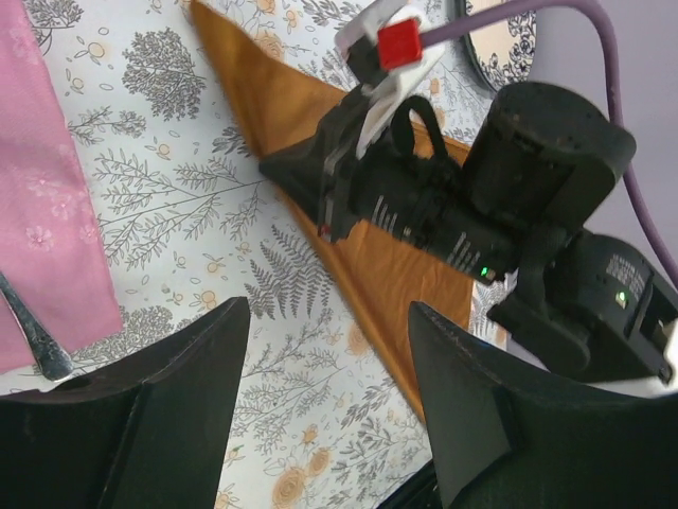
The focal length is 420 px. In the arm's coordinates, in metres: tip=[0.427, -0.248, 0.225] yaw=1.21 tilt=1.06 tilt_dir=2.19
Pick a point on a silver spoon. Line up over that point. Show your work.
Silver spoon: at (53, 360)
Spot straight below the gripper: (128, 270)
Gap right in the image ~ -0.048 m
Gap up in the image ~ -0.053 m
Image right, in the arm's axes = (cos(yaw), sin(yaw)) = (cos(1.21), sin(1.21)) = (0.353, 0.936)
Image up, in the arm's axes = (-sin(yaw), cos(yaw)) = (-0.936, 0.353)
Move = gap right * image right + gap up * image up = -0.048 * (0.353, 0.936) + (-0.053) * (-0.936, 0.353) = (0.033, -0.064) m
New position = tip + move = (0.427, -0.248) + (0.033, -0.064) = (0.460, -0.312) m
Distance to move = sqrt(0.033**2 + (-0.064)**2) = 0.072 m
Lined up before moving (within 0.02 m)? 0.072 >= 0.02, so no
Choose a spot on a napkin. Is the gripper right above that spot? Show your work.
Napkin: at (279, 103)
Spot straight below the gripper: (128, 270)
Gap right in the image ~ 0.121 m
Gap up in the image ~ 0.138 m
Image right, in the arm's axes = (cos(yaw), sin(yaw)) = (cos(1.21), sin(1.21)) = (0.353, 0.936)
Image up, in the arm's axes = (-sin(yaw), cos(yaw)) = (-0.936, 0.353)
Move = gap right * image right + gap up * image up = 0.121 * (0.353, 0.936) + 0.138 * (-0.936, 0.353) = (-0.086, 0.162) m
New position = tip + move = (0.427, -0.248) + (-0.086, 0.162) = (0.341, -0.086) m
Distance to move = sqrt((-0.086)**2 + 0.162**2) = 0.183 m
Lined up (within 0.02 m)? 0.183 >= 0.02, so no
